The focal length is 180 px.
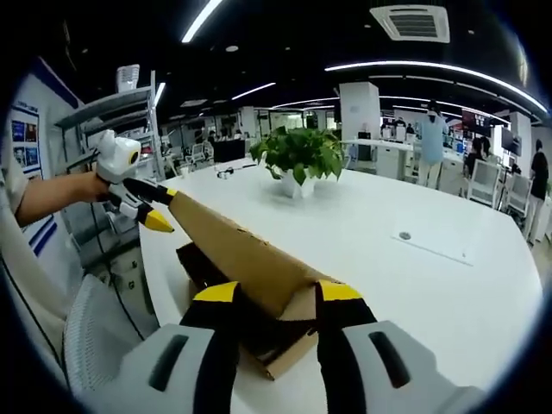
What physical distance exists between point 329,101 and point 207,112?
13.976ft

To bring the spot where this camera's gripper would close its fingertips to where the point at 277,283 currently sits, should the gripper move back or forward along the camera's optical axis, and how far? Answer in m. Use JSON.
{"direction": "back", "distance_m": 0.022}

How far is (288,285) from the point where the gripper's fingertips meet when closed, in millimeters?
26

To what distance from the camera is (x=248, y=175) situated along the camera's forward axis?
116.8 cm

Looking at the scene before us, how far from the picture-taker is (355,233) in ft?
1.581

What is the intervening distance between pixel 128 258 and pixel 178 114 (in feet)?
18.612

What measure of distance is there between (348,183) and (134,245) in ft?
7.924

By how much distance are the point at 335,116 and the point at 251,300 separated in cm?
621.3

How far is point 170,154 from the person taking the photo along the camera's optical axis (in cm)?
463.7

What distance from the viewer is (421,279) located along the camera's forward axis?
0.910ft

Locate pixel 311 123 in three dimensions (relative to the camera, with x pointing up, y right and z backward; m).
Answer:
(2.617, 1.140, -5.448)

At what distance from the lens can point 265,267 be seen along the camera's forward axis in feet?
0.383

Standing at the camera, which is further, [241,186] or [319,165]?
[241,186]

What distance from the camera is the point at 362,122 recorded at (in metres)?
4.542

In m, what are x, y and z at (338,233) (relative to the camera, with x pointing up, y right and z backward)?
(-0.083, 0.176, -0.493)

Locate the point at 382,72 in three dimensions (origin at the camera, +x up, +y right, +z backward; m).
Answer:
(3.433, 2.763, -3.213)

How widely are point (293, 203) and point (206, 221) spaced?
1.774ft

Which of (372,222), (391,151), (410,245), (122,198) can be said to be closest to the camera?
(122,198)

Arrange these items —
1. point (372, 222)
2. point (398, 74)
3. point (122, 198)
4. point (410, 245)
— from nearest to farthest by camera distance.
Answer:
1. point (122, 198)
2. point (410, 245)
3. point (372, 222)
4. point (398, 74)

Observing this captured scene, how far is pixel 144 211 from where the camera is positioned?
21.4 centimetres

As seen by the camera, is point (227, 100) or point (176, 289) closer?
point (176, 289)

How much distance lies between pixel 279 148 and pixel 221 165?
1156mm

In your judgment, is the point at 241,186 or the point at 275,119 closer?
the point at 241,186

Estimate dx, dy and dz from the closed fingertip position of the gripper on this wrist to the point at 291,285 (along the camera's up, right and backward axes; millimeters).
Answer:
(6, -3, 26)

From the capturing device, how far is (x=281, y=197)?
773mm

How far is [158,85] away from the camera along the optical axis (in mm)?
2858

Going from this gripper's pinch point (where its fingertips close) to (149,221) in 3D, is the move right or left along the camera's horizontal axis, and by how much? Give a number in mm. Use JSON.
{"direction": "left", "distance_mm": 195}
